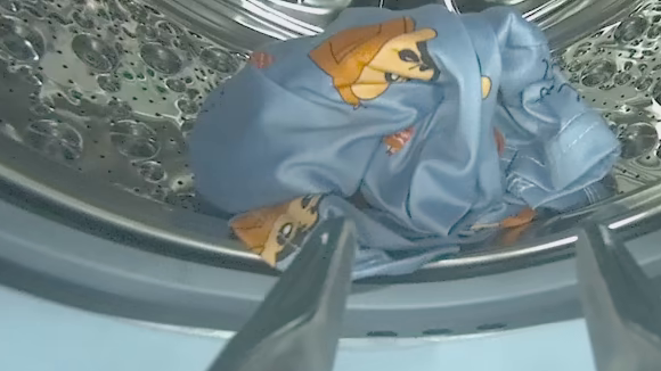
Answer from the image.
[request] Camera distance of the grey gasket @ (459, 307)? In centimetres, please. Just the number.
[reply] 20.3
[request] Find the depth of point (39, 340). In centimetres, please. Just the number.
[reply] 19.5
[request] What's the depth of point (474, 315) in this frame? In centimetres, please. Just the number.
[reply] 19.9
[request] Kindly provide the distance between point (474, 315) and the grey gasket @ (459, 307). In centimetres, please. Just the number.
[reply] 0.6
